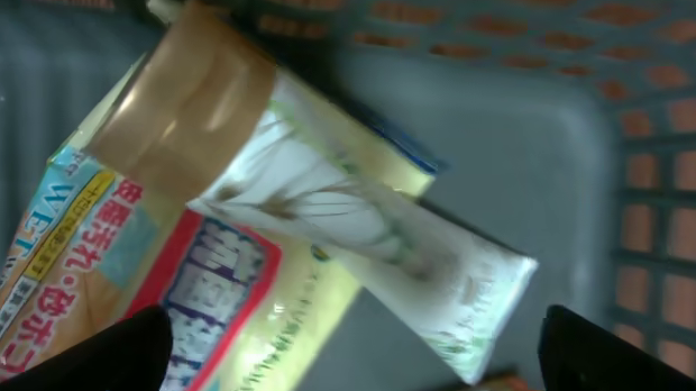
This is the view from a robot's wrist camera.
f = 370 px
Distance to the grey basket at pixel 573,142 exceeds distance to the tan cap at pixel 191,105 by how much? In cm, please.
Approximately 12.0 centimeters

For this image, determine the depth of the spot at pixel 473,23. In cm, please.
Approximately 13.6 centimeters

Is the spot at pixel 359,299 or is the spot at pixel 34,266 the farther one from the camera?
The spot at pixel 359,299

does the spot at pixel 238,361 sit closer to the lens than the spot at pixel 131,266 does
Reply YES or NO.
NO

What depth does the camera see the spot at pixel 43,121 at? In cm, please.
Approximately 13.9 centimeters

What is the distance between the camera and the spot at pixel 199,358? In cm, please.
Approximately 13.6 centimeters

distance the tan cap at pixel 191,105 and the grey basket at pixel 573,142
In cm, please.
Approximately 21.1 centimeters

